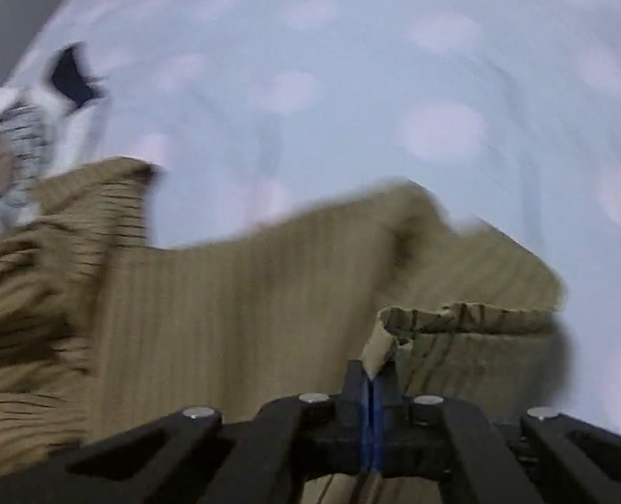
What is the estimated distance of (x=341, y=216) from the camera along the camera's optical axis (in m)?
0.367

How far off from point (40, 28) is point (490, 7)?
182.9 centimetres

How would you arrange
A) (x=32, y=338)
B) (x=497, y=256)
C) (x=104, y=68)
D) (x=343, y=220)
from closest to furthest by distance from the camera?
(x=497, y=256)
(x=343, y=220)
(x=32, y=338)
(x=104, y=68)

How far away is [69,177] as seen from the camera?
0.496m

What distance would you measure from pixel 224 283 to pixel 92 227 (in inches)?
6.36

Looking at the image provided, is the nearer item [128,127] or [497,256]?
[497,256]

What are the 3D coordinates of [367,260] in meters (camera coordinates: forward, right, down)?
(0.336, 0.037, 0.005)

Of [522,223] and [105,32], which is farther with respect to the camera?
[105,32]

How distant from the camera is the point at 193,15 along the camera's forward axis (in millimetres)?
724

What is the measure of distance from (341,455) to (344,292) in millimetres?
249

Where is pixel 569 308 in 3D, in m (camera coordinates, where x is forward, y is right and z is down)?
(0.324, 0.175, 0.039)

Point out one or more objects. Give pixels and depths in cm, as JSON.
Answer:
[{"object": "pale blue bed", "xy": [489, 41], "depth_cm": 47.9}, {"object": "striped garment", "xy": [214, 309], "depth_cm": 37.3}]

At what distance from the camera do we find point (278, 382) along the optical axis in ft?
1.082

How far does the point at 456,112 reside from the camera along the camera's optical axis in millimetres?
447

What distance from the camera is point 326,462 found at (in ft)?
0.290

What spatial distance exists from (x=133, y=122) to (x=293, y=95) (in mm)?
224

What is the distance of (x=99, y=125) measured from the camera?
2.132ft

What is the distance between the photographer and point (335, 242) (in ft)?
1.181
